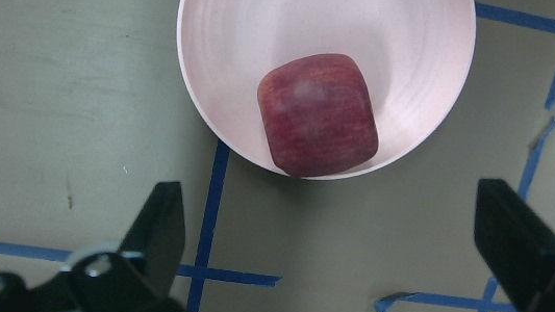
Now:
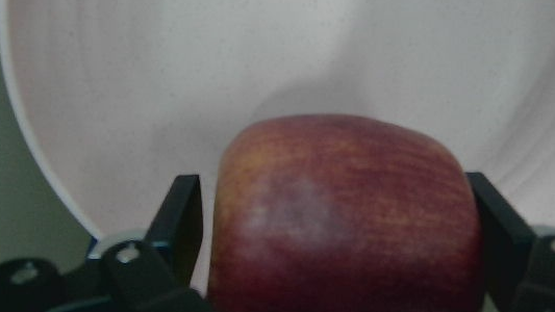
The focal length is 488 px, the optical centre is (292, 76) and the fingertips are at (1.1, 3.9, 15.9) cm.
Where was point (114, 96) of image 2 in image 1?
[219, 75]
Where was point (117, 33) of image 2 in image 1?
[218, 49]
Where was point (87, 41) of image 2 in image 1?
[207, 53]
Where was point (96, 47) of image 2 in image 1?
[210, 56]
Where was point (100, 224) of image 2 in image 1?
[217, 125]
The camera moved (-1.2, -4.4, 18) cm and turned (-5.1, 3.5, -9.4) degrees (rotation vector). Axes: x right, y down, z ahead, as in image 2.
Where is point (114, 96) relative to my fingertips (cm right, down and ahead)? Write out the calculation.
Match in image 1: (219, 75)
Lens distortion: small
With the camera's turn undone = (219, 75) rotated by (5.1, -3.5, 9.4) degrees = (193, 17)
Disparity in x = 193 − 114 = 79 px
Pixels from centre = 193 − 292 = -99 px
Depth = (focal length × move right − pixels from centre × move ahead) ÷ disparity = (488 × (-1.2) − (-99) × 18) ÷ 79 = (-585.6 − (-1782)) ÷ 79 = 1196.4 ÷ 79 = 15.1 cm
Right of the camera = (x − centre x) × depth ÷ focal length = (114 − 292) × 15.1 ÷ 488 = -5.5 cm
Down from the camera = (y − centre y) × depth ÷ focal length = (96 − 76) × 15.1 ÷ 488 = 0.6 cm
Offset = (right, down, depth) − fingertips = (-5.5, 0.6, 15.1) − (1.1, 3.9, 15.9) = (-6.6, -3.3, -0.8) cm
Would the fingertips close on that exact spot? no
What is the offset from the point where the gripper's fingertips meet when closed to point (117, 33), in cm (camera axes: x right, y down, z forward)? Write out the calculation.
Match in image 1: (218, 49)
Lens distortion: small
With the camera's turn undone = (218, 49) rotated by (5.1, -3.5, 9.4) degrees = (196, -10)
Disparity in x = 196 − 117 = 79 px
Pixels from centre = 196 − 292 = -96 px
Depth = (focal length × move right − pixels from centre × move ahead) ÷ disparity = (488 × (-1.2) − (-96) × 18) ÷ 79 = (-585.6 − (-1728)) ÷ 79 = 1142.4 ÷ 79 = 14.5 cm
Right of the camera = (x − centre x) × depth ÷ focal length = (117 − 292) × 14.5 ÷ 488 = -5.2 cm
Down from the camera = (y − centre y) × depth ÷ focal length = (33 − 76) × 14.5 ÷ 488 = -1.3 cm
Offset = (right, down, depth) − fingertips = (-5.2, -1.3, 14.5) − (1.1, 3.9, 15.9) = (-6.3, -5.2, -1.4) cm
Would the fingertips close on that exact spot? no
